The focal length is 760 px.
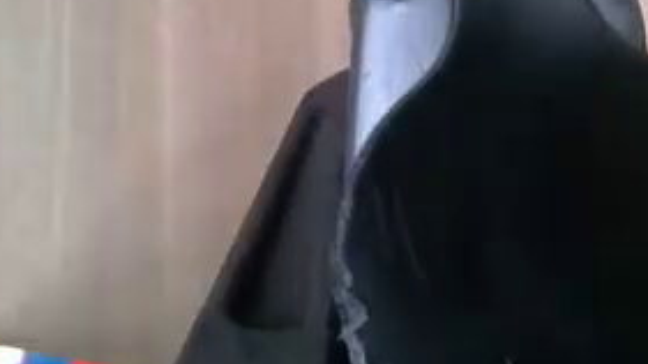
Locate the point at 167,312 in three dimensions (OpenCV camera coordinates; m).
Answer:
(-0.079, 0.066, 0.403)

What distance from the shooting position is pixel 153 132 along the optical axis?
1.267ft

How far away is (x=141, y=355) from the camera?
1.299ft

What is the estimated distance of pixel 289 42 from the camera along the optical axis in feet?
1.43

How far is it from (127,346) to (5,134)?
12.1 centimetres

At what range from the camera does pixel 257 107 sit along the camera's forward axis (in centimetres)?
42.6

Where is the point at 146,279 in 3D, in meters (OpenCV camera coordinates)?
(-0.088, 0.048, 0.393)

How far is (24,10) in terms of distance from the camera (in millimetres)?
338

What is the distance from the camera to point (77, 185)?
1.192 feet

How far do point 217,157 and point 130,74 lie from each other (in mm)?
66

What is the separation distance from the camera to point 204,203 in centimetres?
41.1

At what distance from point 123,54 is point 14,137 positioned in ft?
0.21

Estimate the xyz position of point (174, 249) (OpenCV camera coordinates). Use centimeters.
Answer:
(-7.6, 3.4, 40.2)

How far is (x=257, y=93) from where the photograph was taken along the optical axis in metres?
0.42

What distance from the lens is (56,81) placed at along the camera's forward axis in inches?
13.80
